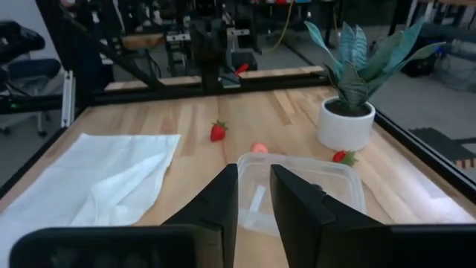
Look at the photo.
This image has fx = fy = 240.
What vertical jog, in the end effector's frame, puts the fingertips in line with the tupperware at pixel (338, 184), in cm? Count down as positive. +13.8
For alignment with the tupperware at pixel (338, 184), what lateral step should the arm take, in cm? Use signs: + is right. +13.7
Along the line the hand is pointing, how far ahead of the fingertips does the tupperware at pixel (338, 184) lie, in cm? 21.0
